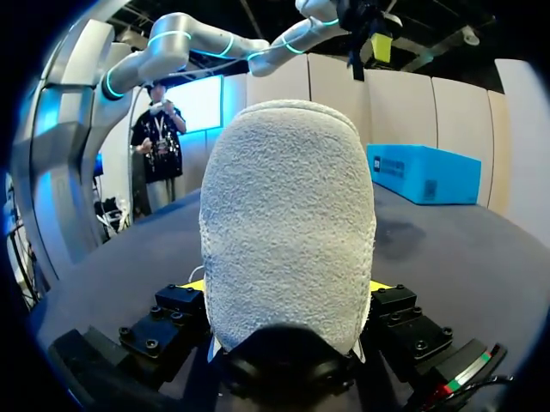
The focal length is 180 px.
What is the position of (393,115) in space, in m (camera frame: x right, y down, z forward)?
(1.134, -1.024, 1.489)

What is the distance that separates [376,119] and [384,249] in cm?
194.6

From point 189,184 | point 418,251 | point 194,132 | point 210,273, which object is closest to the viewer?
point 210,273

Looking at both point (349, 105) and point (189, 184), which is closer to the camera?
point (349, 105)

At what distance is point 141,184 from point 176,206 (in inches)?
103.18

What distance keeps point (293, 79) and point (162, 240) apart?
5.809 ft

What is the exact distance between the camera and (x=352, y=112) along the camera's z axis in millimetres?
1543

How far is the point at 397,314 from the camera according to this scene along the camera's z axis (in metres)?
0.063

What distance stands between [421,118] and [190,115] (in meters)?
2.535

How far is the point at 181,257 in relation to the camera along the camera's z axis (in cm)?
19.1

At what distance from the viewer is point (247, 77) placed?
1.646 m

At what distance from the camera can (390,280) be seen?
0.144m

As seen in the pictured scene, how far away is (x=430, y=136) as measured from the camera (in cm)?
134.8

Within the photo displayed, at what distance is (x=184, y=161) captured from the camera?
185.4 centimetres

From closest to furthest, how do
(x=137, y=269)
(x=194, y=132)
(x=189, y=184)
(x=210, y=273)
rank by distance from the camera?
(x=210, y=273), (x=137, y=269), (x=194, y=132), (x=189, y=184)

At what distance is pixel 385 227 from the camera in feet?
0.841

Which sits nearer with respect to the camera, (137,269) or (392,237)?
(137,269)

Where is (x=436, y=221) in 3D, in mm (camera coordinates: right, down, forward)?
(285, 19, 259)

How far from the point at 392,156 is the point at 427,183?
16.0cm

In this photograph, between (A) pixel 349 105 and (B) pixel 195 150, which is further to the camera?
(B) pixel 195 150

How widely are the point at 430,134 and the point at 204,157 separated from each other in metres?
2.542

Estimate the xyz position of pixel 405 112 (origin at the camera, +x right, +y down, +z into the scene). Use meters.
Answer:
(1.255, -1.046, 1.405)

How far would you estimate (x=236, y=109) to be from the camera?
174.3cm
